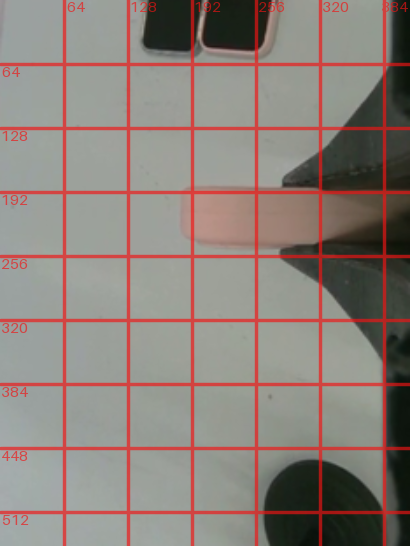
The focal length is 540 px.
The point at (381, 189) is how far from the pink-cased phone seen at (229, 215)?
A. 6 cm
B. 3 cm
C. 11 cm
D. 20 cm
B.
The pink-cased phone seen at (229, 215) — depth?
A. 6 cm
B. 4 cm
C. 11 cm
C.
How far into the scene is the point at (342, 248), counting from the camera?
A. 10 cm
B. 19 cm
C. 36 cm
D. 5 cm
A.
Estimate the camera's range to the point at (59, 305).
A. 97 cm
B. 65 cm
B.
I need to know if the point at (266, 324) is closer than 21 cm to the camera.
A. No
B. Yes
A.
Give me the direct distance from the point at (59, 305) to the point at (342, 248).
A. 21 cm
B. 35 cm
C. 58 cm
C.
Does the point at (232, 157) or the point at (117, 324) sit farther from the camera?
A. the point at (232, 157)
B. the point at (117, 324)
B.
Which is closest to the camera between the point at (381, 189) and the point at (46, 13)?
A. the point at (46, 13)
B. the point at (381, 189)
B.
